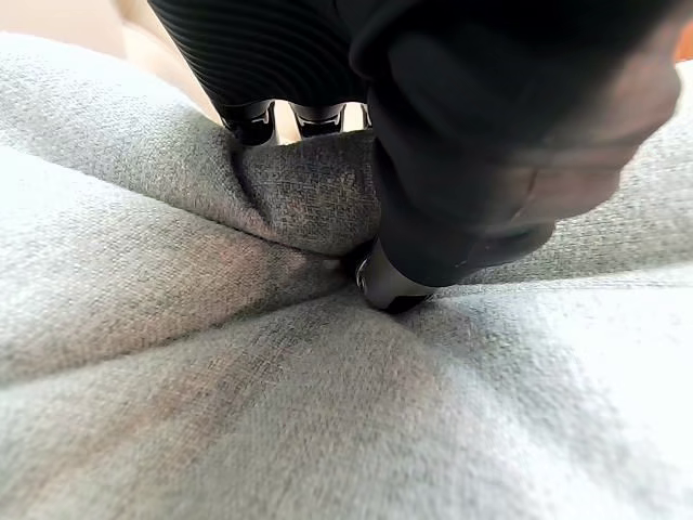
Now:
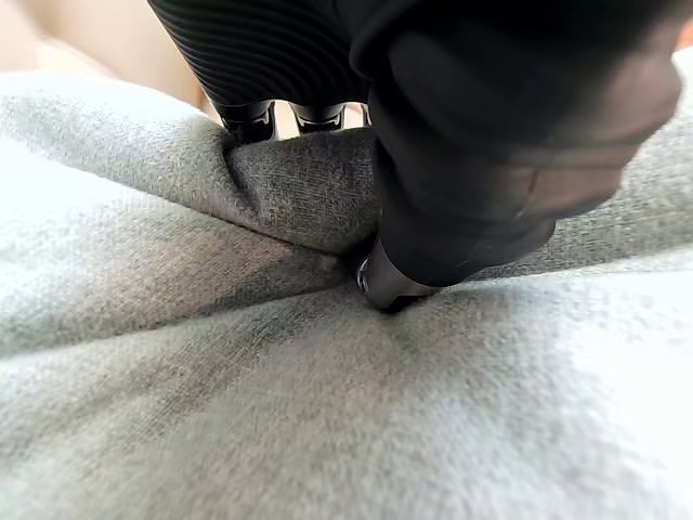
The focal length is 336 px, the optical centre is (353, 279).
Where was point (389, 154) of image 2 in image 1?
on the gripper
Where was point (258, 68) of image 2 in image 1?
on the gripper
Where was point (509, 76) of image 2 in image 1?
on the gripper
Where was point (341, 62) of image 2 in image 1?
on the gripper
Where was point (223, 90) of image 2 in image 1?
on the gripper
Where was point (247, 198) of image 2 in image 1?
moved
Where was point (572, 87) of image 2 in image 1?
on the gripper
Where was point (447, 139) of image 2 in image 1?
on the gripper
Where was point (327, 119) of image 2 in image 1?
on the gripper
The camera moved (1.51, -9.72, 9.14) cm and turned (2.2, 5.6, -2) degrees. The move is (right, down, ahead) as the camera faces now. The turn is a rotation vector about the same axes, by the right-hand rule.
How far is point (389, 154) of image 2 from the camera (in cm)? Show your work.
Match in image 1: it moves with the camera, so can't triangulate
Estimated depth ~ 6.7 cm
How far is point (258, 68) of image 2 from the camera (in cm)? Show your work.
Match in image 1: it moves with the camera, so can't triangulate
Estimated depth ~ 8.2 cm
